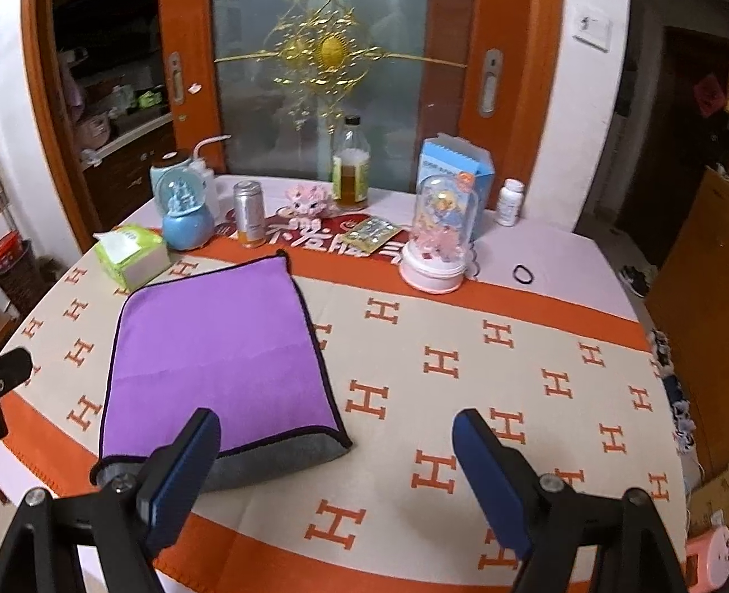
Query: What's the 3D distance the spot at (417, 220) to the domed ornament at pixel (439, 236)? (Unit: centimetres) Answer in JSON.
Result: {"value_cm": 4}
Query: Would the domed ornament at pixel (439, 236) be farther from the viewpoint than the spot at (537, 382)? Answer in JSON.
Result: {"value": true}
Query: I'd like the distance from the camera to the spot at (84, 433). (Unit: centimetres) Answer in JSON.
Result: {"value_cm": 29}
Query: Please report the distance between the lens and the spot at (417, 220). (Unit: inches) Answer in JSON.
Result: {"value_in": 20}
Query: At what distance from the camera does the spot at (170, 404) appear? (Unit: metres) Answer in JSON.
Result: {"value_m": 0.35}
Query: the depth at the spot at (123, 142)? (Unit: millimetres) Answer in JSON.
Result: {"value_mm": 1237}
